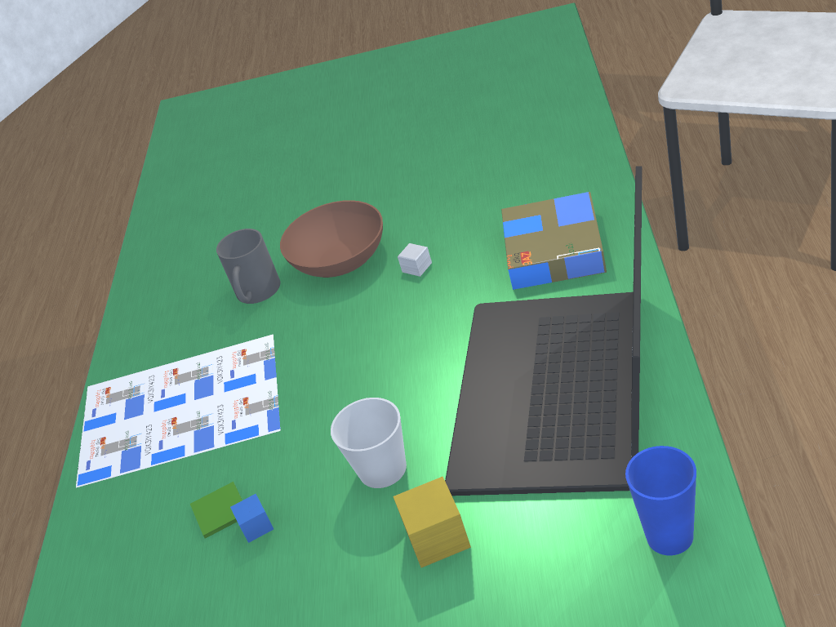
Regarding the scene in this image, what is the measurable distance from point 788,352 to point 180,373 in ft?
4.828

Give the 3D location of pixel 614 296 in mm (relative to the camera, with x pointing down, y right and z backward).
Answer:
(-24, 276, -1580)

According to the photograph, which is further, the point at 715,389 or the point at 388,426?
the point at 715,389

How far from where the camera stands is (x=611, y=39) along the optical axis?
12.426 ft

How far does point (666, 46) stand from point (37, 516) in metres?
2.399

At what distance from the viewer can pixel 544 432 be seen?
1.420 meters

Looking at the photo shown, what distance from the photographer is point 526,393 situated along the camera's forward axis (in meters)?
1.479

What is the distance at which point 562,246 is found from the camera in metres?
1.644

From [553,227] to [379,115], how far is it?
583mm

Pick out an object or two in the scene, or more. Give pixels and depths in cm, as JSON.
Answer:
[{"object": "mug", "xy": [248, 265], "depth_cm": 173.7}, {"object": "tile", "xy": [216, 509], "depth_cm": 146.0}]

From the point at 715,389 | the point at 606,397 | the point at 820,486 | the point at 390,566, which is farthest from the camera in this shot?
the point at 715,389

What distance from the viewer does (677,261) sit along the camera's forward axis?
9.416ft

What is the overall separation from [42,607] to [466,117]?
1119mm

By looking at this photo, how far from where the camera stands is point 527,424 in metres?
1.437

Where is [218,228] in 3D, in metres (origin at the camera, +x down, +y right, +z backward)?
(-0.150, -0.350, -1.971)

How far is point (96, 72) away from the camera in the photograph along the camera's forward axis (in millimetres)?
4557

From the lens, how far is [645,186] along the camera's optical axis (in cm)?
313.7

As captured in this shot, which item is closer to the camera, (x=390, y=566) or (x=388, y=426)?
(x=390, y=566)
